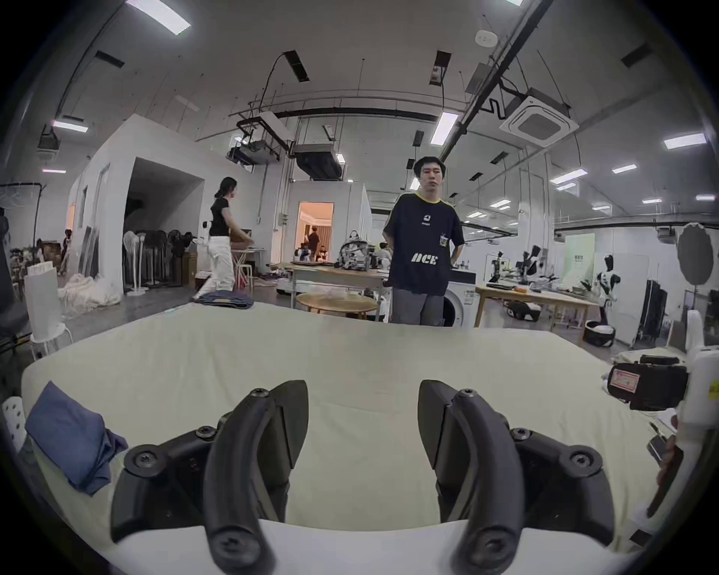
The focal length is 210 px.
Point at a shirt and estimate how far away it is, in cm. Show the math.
Location: (420, 226)
Edges: (386, 234), (450, 253)
Size in the image = √((450 - 386)² + (253 - 234)²) = 67 px
True size ≈ 43.9 cm
Depth = focal length × true size / size in the image = 210 × 43.9 / 67 = 137.6 cm
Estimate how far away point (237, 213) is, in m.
4.87
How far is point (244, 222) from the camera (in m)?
5.20
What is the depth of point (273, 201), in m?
5.51
